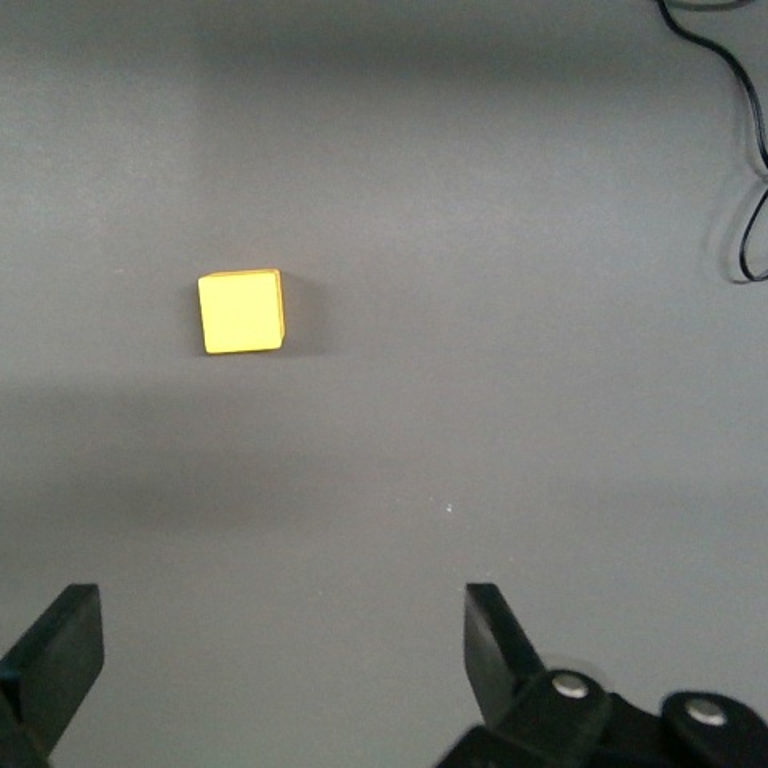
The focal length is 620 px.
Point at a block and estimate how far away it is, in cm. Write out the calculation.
Position in the image: (240, 303)
Opposite edges: (202, 314), (282, 308)
Apparent span = sqrt((282 - 202)^2 + (314 - 308)^2) = 80 px
Physical span ≈ 5.2 cm
Depth = focal length * physical span / apparent span = 620 * 5.2 / 80 = 40.3 cm
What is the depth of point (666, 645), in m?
0.519
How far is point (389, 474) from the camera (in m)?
0.485
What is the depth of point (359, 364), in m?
0.465
